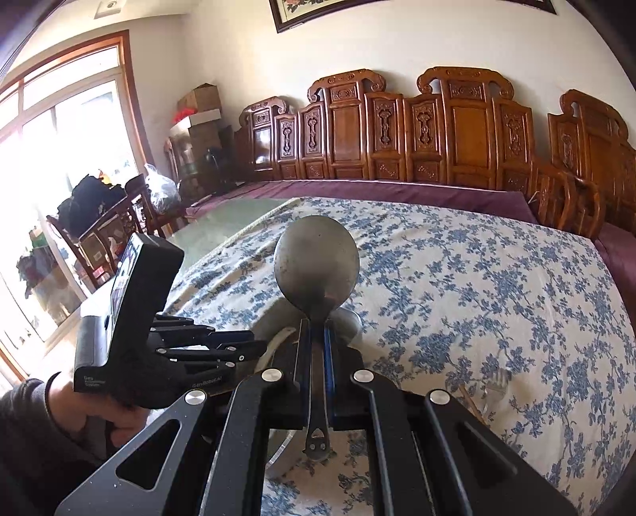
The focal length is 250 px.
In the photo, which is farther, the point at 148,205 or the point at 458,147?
the point at 148,205

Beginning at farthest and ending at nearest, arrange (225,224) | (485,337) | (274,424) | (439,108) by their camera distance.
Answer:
(439,108) > (225,224) > (485,337) > (274,424)

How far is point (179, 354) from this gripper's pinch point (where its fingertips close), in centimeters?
10.9

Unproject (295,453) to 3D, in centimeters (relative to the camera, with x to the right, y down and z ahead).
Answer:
(-1.9, 17.3, 18.0)

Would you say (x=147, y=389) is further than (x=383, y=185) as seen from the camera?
No

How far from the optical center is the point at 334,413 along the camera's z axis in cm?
6.7

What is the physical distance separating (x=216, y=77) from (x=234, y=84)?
0.973ft

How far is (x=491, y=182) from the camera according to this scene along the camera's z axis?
922mm

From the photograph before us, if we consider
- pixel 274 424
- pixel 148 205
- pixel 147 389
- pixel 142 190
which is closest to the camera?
pixel 274 424

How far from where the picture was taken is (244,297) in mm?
430

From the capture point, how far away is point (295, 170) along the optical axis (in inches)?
62.67

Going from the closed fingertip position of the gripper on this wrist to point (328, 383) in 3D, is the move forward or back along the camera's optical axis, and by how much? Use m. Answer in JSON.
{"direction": "back", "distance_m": 0.051}

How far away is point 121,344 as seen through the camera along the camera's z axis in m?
0.107

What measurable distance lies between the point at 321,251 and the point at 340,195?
3.559 ft

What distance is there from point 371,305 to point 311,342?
0.268 m

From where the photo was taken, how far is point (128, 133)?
58.54 inches

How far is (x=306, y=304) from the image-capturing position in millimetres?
128

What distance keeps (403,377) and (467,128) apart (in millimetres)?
1223

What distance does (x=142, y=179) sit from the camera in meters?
1.079

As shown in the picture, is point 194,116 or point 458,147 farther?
point 194,116

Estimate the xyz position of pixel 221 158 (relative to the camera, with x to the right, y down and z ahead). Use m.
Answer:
(-0.771, -0.893, 1.743)

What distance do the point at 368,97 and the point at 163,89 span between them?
77.23 inches

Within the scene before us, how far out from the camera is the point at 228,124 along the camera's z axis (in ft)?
5.965

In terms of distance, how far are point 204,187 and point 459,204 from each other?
1766mm

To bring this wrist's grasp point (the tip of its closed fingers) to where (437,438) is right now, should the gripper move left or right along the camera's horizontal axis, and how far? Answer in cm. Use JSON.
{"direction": "right", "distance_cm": 3.3}

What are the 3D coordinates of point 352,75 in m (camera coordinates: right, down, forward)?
(0.208, -1.117, 1.083)

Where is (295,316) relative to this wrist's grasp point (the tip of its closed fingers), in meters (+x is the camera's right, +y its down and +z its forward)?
(-0.031, 0.032, 0.212)
